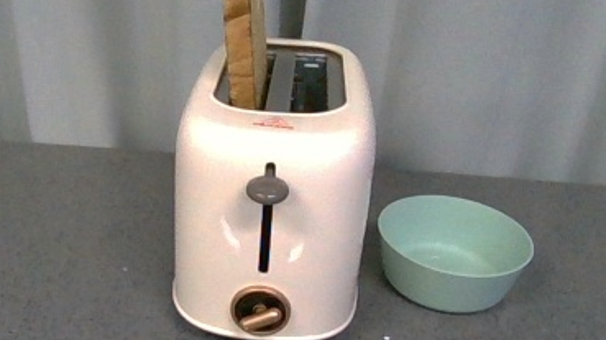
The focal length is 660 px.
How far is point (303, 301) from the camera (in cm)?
42.4
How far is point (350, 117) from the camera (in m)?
0.402
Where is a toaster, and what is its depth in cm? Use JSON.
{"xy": [275, 178], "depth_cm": 37.1}
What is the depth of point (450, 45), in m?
0.637
